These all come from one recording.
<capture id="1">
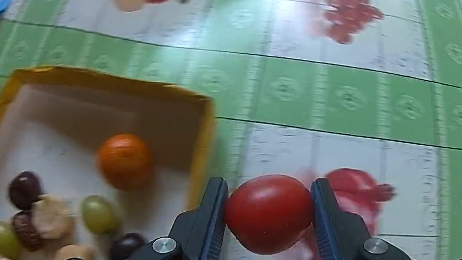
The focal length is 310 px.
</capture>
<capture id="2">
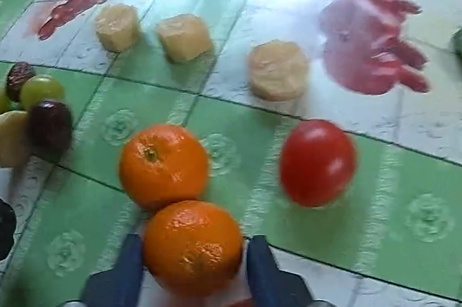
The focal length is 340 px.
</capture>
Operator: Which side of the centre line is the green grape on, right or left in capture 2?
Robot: left
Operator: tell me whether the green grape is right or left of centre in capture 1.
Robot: left
